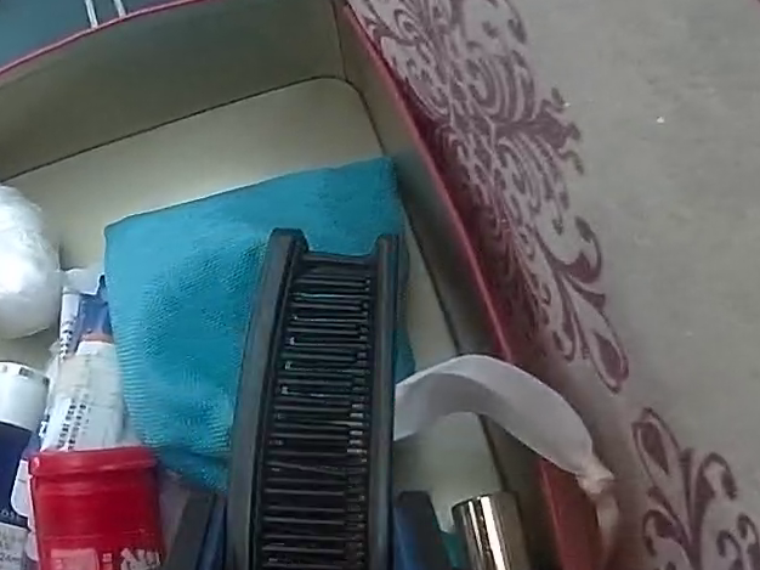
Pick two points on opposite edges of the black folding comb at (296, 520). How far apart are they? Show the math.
Real span ≈ 2.4 cm
Edges: (229, 518), (389, 525)
Apparent span = √((389 − 229)² + (525 − 518)²) = 160 px
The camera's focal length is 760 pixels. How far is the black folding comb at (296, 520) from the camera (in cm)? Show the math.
Distance from the camera = focal length × real span ÷ apparent span = 760 × 2.4 ÷ 160 = 11.4 cm
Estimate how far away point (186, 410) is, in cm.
17.0
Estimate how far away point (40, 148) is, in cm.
27.1
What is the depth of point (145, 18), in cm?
23.8
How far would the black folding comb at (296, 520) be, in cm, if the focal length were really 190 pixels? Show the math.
Distance from the camera = focal length × real span ÷ apparent span = 190 × 2.4 ÷ 160 = 2.9 cm
